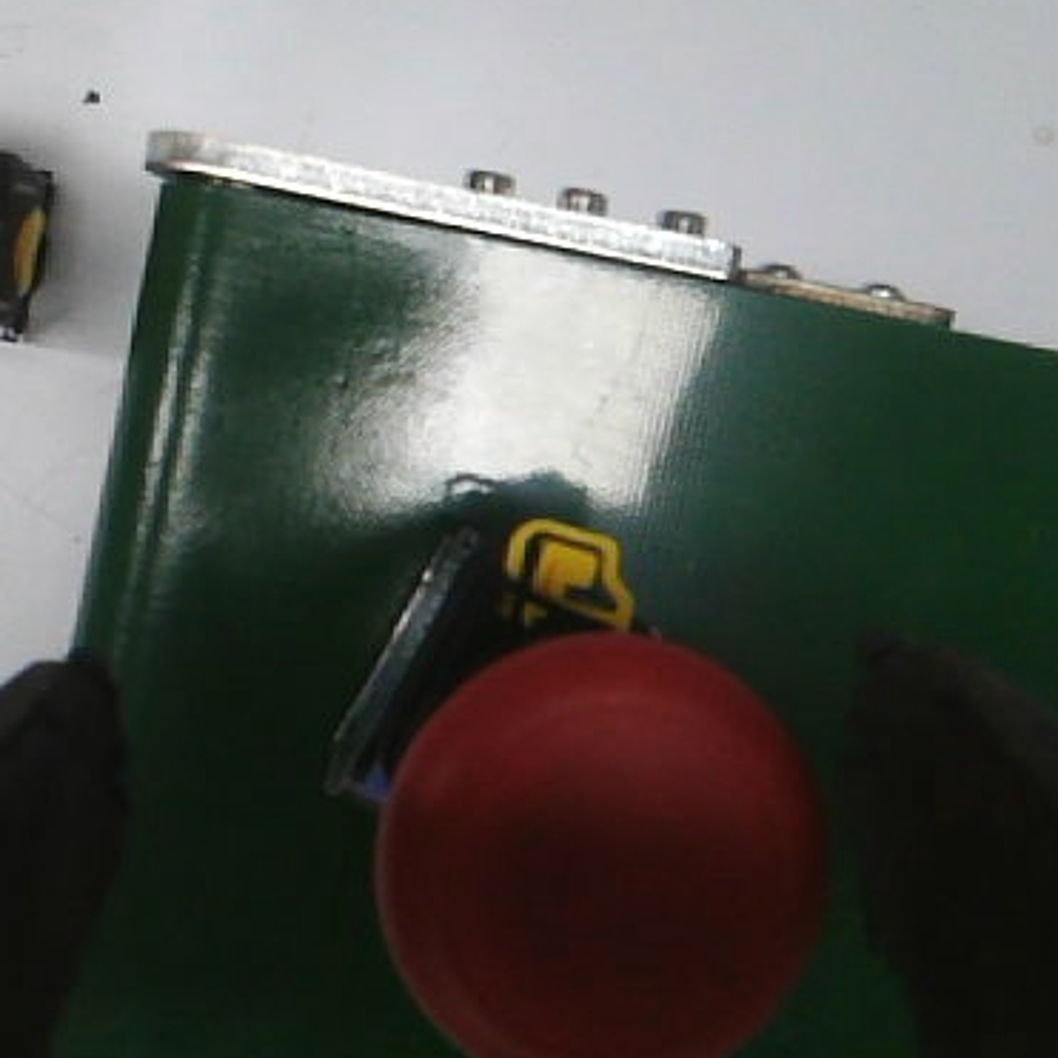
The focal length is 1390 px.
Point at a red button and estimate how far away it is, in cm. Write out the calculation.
Location: (603, 856)
Edges: (377, 864), (822, 864)
Size in the image = 822 - 377 = 445 px
Actual size: about 3.6 cm
Distance = focal length * actual size / size in the image = 1390 * 3.6 / 445 = 11.2 cm
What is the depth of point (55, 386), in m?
0.249
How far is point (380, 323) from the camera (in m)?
0.189
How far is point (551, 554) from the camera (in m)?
0.192
